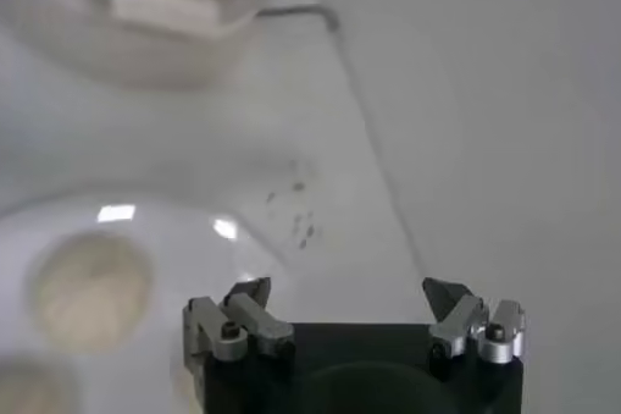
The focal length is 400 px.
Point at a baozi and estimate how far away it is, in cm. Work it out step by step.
Location: (90, 287)
Edges: (55, 250), (129, 332)
Size in pixels = sqrt((129 - 55)^2 + (332 - 250)^2) = 110 px
Real size: about 8.4 cm
Distance = focal length * real size / size in pixels = 400 * 8.4 / 110 = 30.5 cm
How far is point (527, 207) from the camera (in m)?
0.418
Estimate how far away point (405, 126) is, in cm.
54.8
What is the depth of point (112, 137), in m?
0.356
